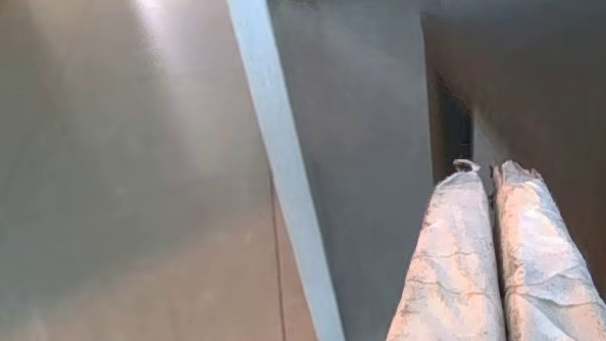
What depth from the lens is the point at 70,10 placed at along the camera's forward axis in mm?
2626

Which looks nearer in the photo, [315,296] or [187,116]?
[315,296]

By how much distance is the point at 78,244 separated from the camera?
4.723 ft

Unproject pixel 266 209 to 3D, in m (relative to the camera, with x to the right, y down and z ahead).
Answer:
(-0.069, 0.085, 1.432)

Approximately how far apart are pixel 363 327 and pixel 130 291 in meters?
0.46

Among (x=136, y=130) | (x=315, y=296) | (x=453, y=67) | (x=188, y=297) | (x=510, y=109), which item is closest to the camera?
(x=510, y=109)

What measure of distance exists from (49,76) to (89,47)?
20.3 cm

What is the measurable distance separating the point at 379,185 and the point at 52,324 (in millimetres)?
667

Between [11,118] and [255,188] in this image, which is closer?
[255,188]

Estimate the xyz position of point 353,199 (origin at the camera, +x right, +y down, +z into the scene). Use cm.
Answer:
(11.0, 6.1, 138.5)

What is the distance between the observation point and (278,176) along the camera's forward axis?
86.0 centimetres

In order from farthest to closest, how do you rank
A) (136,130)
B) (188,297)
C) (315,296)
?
(136,130)
(188,297)
(315,296)

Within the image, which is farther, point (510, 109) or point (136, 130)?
point (136, 130)

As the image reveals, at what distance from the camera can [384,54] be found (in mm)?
1901

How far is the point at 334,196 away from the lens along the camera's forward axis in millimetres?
1409

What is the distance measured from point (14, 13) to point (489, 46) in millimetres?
2410

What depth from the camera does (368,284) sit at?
3.863ft

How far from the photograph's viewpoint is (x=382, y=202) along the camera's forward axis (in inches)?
53.60

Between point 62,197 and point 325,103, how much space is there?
25.47 inches

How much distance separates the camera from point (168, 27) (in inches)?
92.04

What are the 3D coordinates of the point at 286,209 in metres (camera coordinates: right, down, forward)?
(-0.018, 0.053, 0.892)

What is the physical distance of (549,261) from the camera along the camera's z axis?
0.319ft

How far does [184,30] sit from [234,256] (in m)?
1.18
